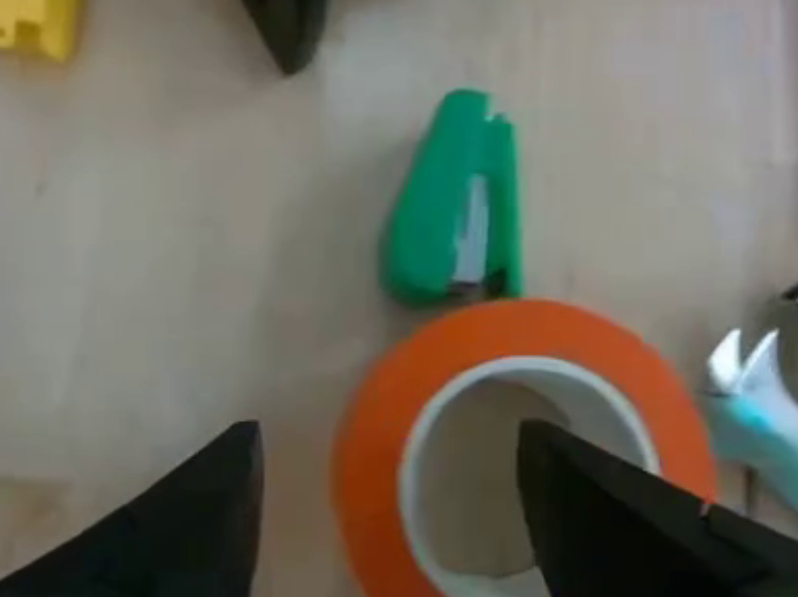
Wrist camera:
[INFO] camera-to-small green plastic remover near (453,226) distance: 0.120 m
[INFO] est. length of the small green plastic remover near (453,226): 0.036 m
